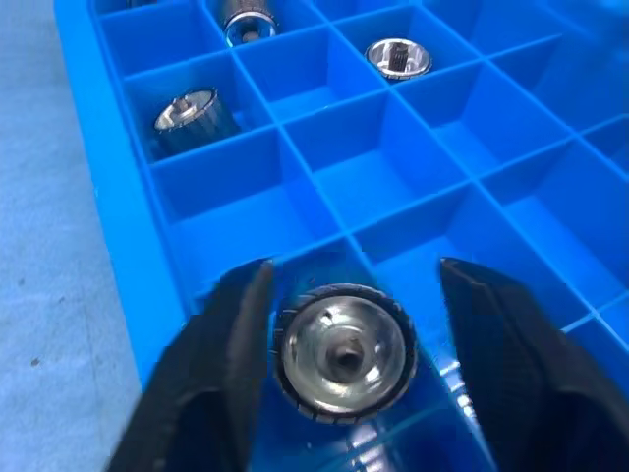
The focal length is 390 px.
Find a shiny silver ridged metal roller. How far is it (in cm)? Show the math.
Pixel: (195, 120)
Edge pixels: (157, 133), (226, 108)
Span in the image = sqrt((226 - 157)^2 + (133 - 108)^2) = 73 px
Real span ≈ 3.3 cm
Depth = focal length * real span / span in the image = 390 * 3.3 / 73 = 17.6 cm
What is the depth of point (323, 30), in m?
0.193
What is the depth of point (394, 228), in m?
0.141
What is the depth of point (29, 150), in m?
0.204
